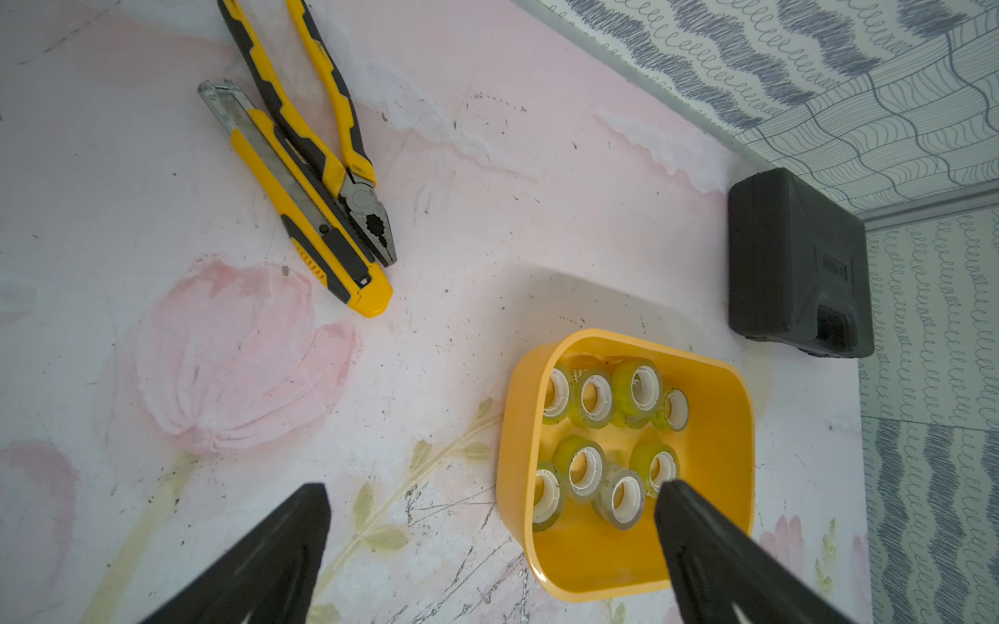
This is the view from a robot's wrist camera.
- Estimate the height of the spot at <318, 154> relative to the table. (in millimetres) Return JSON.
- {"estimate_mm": 16}
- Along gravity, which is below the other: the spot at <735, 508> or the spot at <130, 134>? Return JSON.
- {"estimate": "spot at <130, 134>"}
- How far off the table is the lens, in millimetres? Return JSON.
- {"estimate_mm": 255}
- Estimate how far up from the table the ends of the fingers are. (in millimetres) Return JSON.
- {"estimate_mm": 165}
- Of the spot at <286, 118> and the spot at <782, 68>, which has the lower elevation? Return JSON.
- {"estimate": "spot at <286, 118>"}
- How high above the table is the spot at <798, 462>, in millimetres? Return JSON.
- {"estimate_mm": 0}
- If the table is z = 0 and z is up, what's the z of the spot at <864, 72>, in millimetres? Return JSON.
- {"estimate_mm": 123}
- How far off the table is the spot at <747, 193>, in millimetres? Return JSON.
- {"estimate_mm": 25}
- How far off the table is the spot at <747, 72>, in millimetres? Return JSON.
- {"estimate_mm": 53}
